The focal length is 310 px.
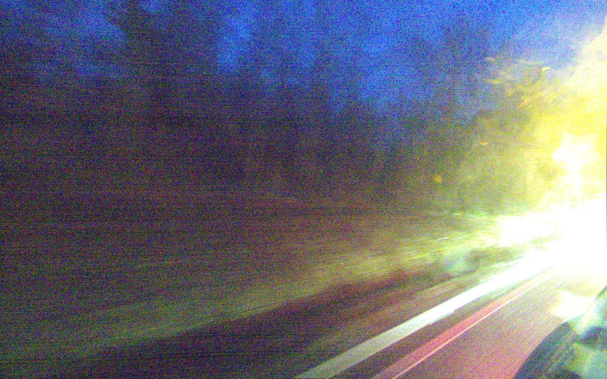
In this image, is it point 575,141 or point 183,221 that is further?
point 575,141

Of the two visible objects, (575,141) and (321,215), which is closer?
(321,215)

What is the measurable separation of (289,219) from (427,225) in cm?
427

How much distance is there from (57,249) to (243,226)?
2426 mm

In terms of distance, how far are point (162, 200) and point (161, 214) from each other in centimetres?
107

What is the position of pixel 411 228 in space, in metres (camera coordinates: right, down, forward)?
(2.69, 0.98, 7.58)

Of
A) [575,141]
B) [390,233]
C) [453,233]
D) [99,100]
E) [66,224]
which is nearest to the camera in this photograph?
[66,224]

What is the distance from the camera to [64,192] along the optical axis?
4823mm

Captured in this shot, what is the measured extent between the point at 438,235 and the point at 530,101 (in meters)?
14.0

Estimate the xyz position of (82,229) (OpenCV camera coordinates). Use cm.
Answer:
(-267, 52, 386)

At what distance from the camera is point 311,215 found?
663cm

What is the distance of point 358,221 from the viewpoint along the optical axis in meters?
7.00

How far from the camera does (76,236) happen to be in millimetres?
3729

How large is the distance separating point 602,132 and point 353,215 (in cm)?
7407

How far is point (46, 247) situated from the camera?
3.44 m

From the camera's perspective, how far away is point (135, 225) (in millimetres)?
4295

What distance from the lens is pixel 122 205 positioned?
4952 mm

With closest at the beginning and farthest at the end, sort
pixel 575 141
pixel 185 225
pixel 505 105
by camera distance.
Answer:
pixel 185 225
pixel 505 105
pixel 575 141

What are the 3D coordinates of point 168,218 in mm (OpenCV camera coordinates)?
(-1980, 473, 4767)

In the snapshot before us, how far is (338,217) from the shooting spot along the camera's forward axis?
682 centimetres

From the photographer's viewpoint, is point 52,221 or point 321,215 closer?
point 52,221

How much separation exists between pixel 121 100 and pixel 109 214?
7.47ft

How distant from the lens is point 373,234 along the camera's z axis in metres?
6.43
